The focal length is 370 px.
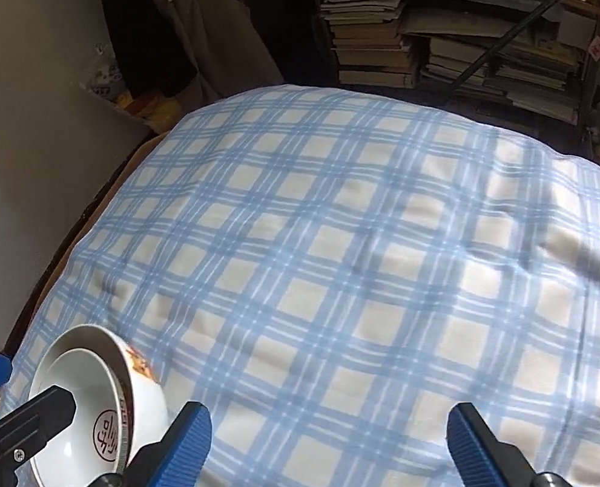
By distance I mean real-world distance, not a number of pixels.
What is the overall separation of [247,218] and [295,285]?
88 millimetres

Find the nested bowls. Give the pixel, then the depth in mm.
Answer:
[89, 392], 242 mm

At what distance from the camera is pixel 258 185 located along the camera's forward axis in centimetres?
35.1

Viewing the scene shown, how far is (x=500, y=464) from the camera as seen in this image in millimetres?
66

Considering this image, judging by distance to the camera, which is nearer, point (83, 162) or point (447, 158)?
point (447, 158)

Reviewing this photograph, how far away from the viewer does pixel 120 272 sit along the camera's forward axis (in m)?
0.34

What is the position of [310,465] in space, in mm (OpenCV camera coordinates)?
(4, 131, 194)

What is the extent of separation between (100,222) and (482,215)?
1.434 ft

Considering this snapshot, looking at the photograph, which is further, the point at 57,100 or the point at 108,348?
the point at 57,100

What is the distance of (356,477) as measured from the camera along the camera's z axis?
183 millimetres

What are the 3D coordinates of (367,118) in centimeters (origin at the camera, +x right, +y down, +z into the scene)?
(6.7, -13.1, 36.8)

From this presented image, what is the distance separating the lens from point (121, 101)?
3.075 feet

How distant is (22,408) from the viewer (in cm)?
10.6

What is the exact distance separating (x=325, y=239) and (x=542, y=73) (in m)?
0.83

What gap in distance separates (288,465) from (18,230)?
1.11 metres

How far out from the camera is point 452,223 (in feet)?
0.89

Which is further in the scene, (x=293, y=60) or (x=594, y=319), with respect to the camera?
(x=293, y=60)

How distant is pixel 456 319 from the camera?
0.22 m
